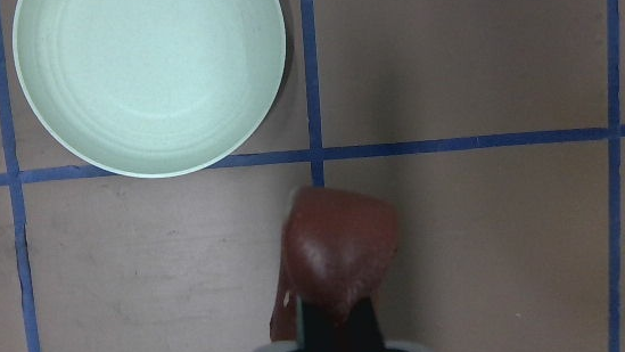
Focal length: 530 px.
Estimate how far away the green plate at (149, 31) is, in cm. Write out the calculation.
Physical size ≈ 20.0 cm
Edges: (14, 41), (285, 41)
Size in the image = 285 - 14 = 271 px
Distance from the camera = focal length * physical size / size in the image = 530 * 20.0 / 271 = 39.1 cm
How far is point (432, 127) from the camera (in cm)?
42.5
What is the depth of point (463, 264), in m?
0.436
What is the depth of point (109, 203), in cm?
42.6
